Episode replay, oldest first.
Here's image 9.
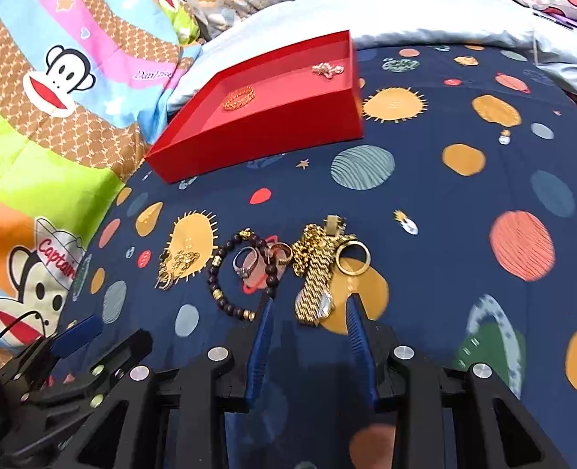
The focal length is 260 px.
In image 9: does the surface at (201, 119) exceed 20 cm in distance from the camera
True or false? True
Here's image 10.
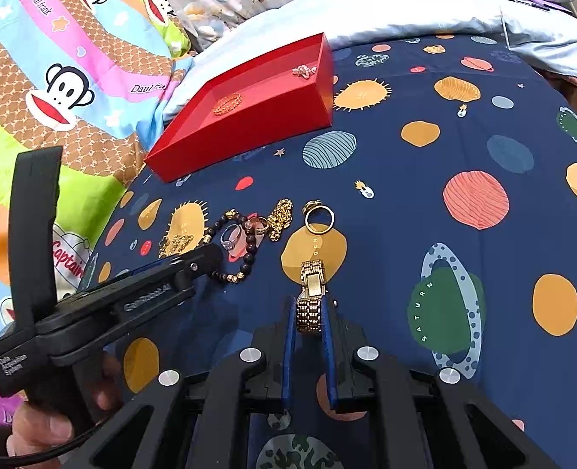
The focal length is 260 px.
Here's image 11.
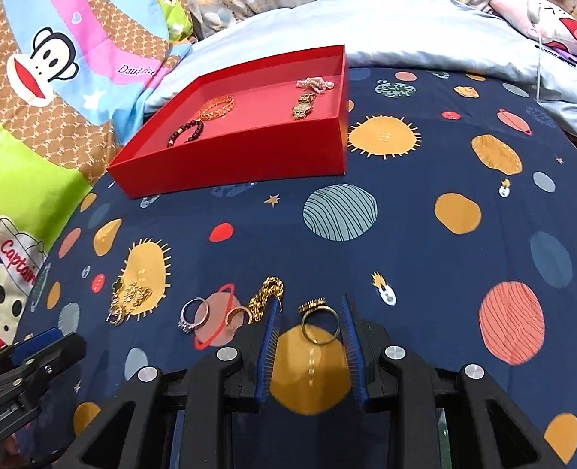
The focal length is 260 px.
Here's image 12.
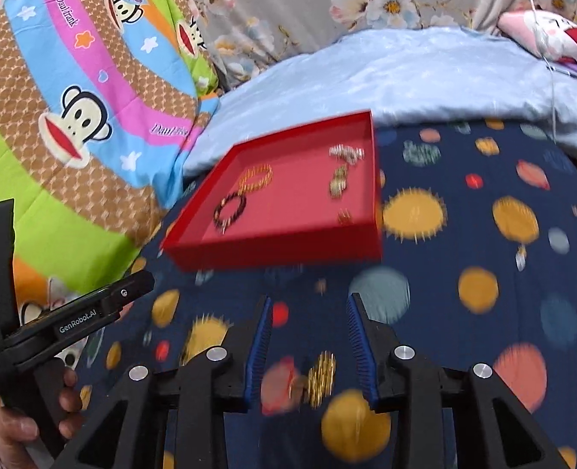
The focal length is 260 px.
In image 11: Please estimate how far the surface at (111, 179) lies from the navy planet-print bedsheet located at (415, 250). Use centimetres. 40.2
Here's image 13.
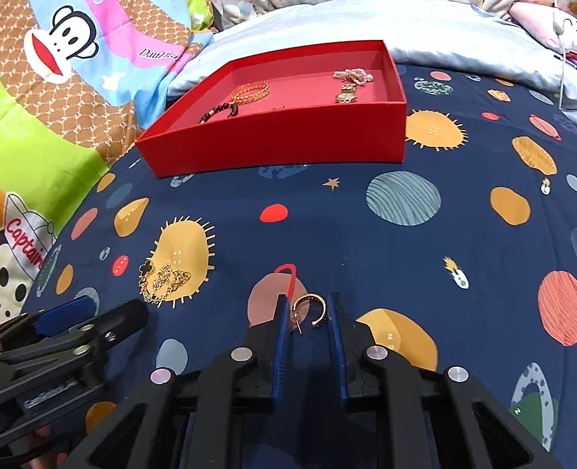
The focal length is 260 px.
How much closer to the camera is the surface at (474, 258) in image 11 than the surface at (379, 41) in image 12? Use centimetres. 65.3
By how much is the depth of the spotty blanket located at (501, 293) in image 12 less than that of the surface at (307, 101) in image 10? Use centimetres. 7.1
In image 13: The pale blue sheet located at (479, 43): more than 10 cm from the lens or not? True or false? True
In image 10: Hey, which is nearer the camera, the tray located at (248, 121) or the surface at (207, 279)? surface at (207, 279)
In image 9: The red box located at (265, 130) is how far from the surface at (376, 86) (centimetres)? 15.0
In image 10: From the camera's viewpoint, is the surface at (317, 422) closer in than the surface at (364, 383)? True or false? False
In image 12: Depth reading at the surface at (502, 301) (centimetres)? 14.6
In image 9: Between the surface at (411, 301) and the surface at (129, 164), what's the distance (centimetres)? 50.1
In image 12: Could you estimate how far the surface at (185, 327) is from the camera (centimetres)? 25.4
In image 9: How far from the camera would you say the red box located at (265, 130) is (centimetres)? 22.1
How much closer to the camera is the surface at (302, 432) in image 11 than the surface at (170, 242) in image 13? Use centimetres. 8.6
